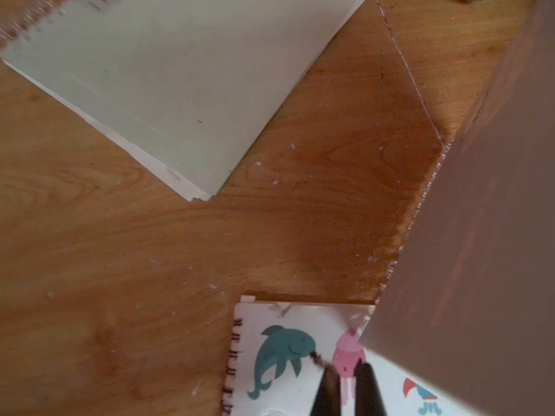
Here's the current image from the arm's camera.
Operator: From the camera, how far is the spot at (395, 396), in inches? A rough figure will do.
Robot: 6 inches
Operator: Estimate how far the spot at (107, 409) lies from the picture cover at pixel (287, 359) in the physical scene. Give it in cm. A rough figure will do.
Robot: 10 centimetres
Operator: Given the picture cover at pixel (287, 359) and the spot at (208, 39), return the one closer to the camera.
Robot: The picture cover at pixel (287, 359)
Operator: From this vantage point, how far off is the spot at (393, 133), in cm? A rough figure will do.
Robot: 21 centimetres
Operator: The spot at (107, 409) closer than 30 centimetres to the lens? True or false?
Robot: True
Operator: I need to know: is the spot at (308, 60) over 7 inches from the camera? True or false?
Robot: True
